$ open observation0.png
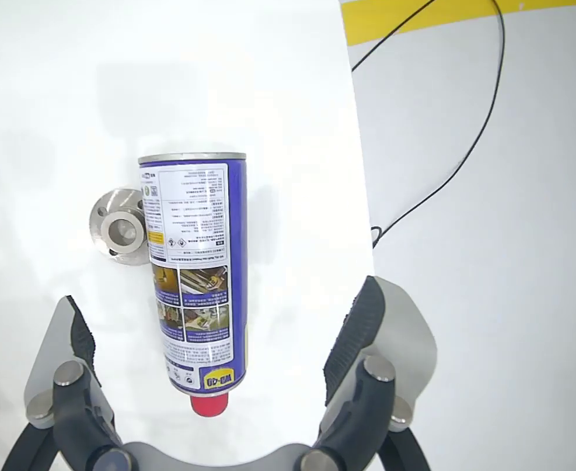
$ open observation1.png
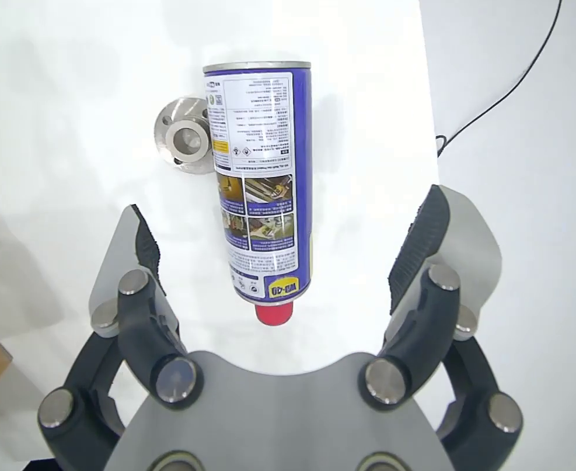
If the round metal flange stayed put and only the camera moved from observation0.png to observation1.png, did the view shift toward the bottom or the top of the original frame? the bottom
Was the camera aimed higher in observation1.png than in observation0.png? no
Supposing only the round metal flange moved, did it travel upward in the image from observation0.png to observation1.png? yes
